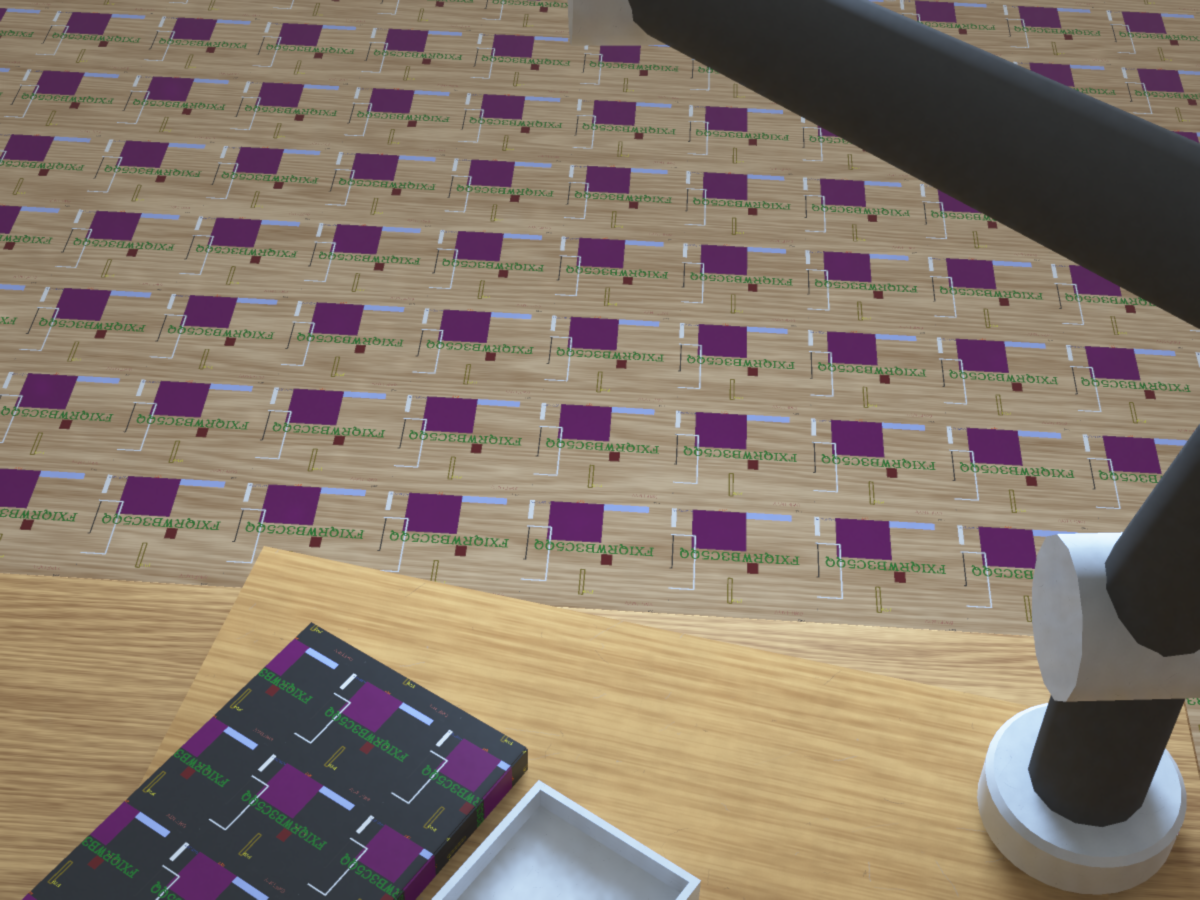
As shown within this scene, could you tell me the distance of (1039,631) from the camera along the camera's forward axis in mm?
953

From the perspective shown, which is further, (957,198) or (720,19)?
(720,19)

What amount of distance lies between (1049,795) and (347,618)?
1.430 feet

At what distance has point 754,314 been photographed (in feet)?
8.848

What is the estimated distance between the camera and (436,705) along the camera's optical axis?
1.067 metres

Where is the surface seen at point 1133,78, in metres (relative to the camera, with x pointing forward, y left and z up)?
(3.171, -0.928, 0.646)

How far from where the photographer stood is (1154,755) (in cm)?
96.5

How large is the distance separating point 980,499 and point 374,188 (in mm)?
1092

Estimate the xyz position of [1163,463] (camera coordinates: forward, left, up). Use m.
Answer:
(2.494, -0.771, -0.018)

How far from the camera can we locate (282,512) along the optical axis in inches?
94.07

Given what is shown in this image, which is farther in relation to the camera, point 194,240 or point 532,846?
point 194,240

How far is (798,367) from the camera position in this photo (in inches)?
102.98

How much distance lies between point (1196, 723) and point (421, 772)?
141.4 centimetres

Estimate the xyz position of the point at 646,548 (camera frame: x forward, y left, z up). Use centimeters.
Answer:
(236.0, -6.0, -12.8)

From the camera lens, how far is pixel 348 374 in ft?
8.473

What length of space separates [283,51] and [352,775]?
7.696 ft

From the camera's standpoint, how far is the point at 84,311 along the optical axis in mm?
2666

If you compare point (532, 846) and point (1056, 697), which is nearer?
point (1056, 697)

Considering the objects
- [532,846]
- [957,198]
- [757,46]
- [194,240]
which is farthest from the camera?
[194,240]

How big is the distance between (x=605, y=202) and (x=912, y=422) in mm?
651

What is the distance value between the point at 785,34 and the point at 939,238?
1982 mm

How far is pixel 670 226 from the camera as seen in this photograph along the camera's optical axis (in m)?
2.842

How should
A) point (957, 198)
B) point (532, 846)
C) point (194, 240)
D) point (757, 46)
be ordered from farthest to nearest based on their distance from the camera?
point (194, 240), point (532, 846), point (757, 46), point (957, 198)
